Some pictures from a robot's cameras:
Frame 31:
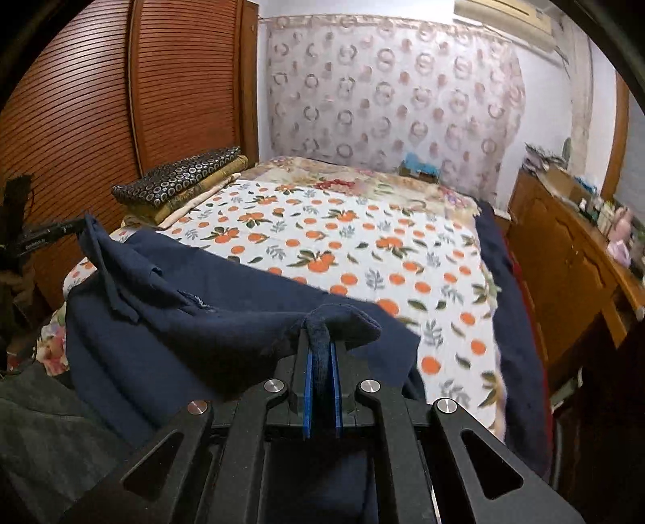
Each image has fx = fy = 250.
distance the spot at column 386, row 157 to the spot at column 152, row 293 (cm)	215.5
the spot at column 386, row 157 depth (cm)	193.9
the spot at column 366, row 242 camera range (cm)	36.1
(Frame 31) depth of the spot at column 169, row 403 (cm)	13.1
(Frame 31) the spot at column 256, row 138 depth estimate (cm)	218.5
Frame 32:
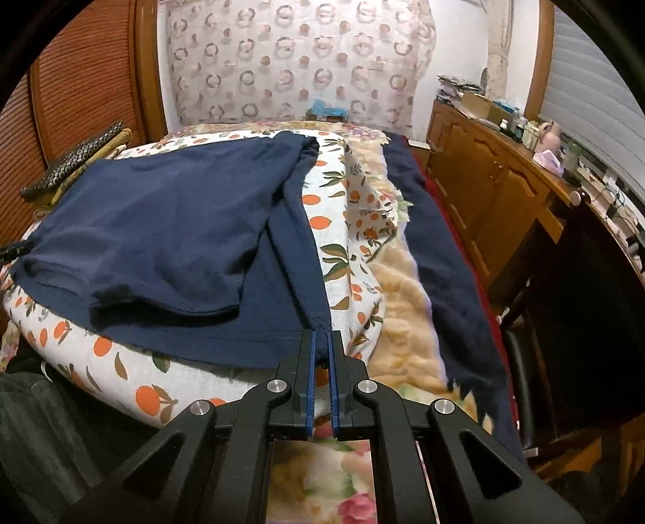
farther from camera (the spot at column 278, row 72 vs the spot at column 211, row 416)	spot at column 278, row 72
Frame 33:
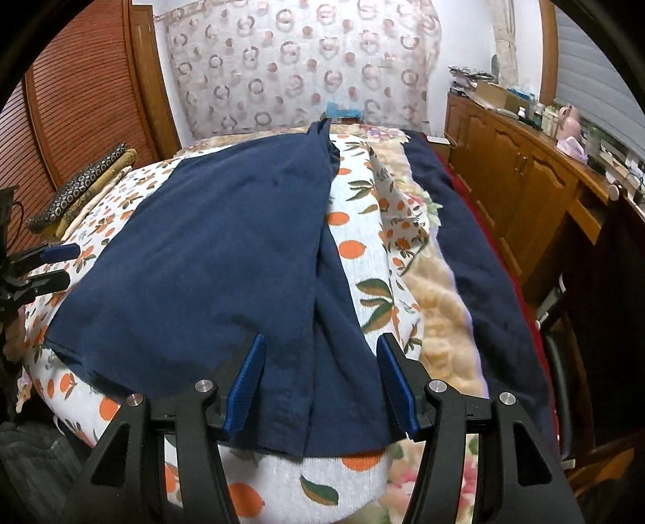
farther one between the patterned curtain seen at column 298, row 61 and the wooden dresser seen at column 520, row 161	patterned curtain
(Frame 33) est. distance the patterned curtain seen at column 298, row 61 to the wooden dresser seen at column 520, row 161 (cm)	170.5
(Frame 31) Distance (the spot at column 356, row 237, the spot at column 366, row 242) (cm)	1.7
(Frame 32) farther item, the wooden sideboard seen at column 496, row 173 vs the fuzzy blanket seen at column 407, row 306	wooden sideboard
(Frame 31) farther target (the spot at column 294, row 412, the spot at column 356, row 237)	spot at column 356, row 237
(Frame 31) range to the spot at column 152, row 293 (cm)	18.5
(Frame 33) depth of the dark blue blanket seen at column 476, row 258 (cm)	52.3
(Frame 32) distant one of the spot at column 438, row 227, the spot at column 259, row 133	spot at column 438, row 227
